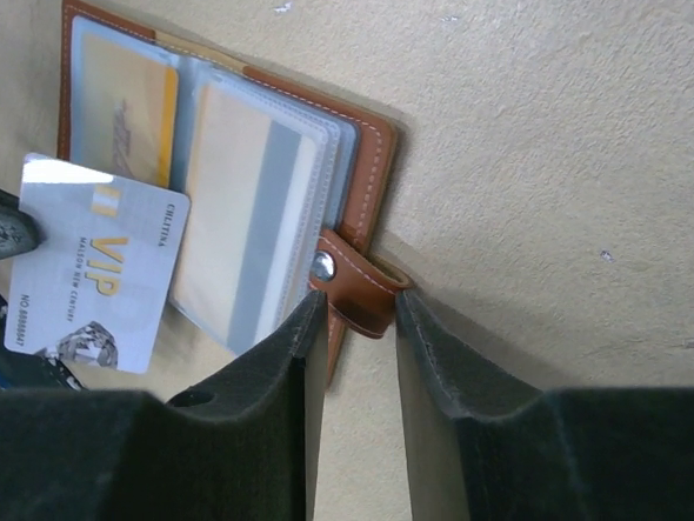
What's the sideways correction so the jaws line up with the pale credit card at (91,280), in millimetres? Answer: Something like 101 millimetres left.
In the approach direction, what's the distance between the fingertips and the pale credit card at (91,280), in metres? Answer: 0.03 metres in the pointing direction.
